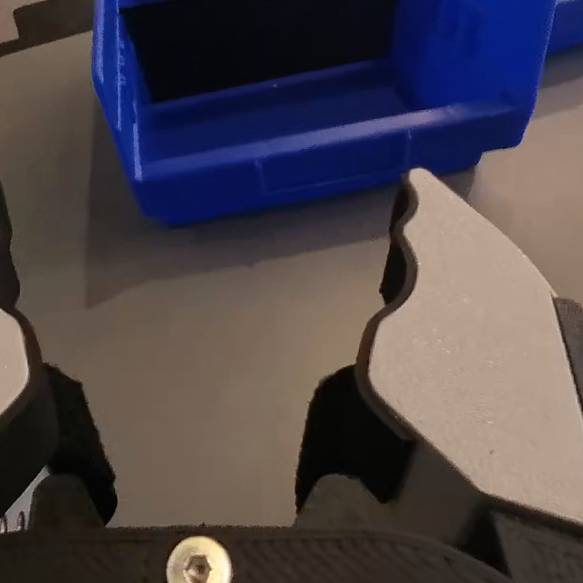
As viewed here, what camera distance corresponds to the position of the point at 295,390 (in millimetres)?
238

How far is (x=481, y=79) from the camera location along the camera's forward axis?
301 millimetres

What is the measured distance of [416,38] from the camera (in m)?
0.35

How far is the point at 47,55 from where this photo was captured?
44.6 cm

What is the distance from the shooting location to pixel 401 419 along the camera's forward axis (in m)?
0.07

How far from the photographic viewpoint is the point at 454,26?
0.31 m

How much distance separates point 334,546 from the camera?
57 millimetres
